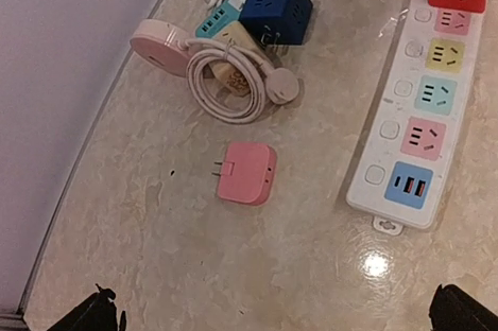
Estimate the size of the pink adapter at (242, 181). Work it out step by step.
Physical span ≈ 6.4 cm
Edges: (239, 202), (249, 143)
Apparent span = √((249 - 239)² + (202 - 143)²) = 60 px
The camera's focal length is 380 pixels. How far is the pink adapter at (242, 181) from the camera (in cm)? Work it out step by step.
Distance from the camera = focal length · physical span / apparent span = 380 · 6.4 / 60 = 40.5 cm
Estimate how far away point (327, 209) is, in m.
0.349
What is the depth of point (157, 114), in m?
0.507
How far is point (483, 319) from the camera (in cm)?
6.9
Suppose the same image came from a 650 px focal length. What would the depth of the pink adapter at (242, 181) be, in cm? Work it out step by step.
Distance from the camera = focal length · physical span / apparent span = 650 · 6.4 / 60 = 69.3 cm
